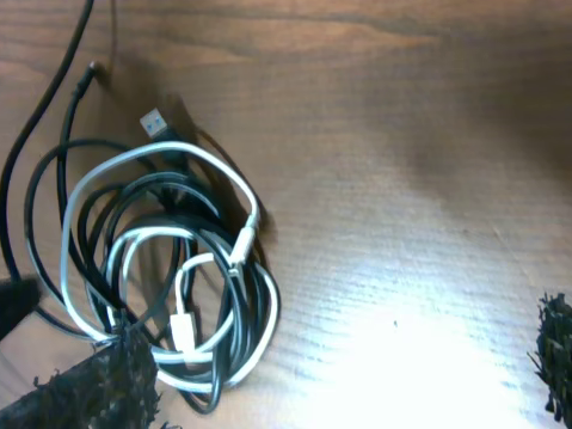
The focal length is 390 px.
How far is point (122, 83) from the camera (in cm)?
25.3
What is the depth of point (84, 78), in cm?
26.1
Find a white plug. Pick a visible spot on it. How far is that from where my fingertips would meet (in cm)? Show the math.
Where the fingertips would meet: at (331, 354), depth ~ 9.5 cm
White plug: at (183, 320), depth ~ 23.1 cm
Ahead = object depth - fingertip depth = 23.1 - 9.5 = 13.6 cm
Right of the fingertips ~ -8.9 cm
Down from the fingertips ~ 3.0 cm
Distance = sqrt(ahead**2 + right**2 + down**2) = sqrt(13.6**2 + (-8.9)**2 + 3.0**2) = 16.5 cm
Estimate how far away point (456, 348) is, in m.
0.17
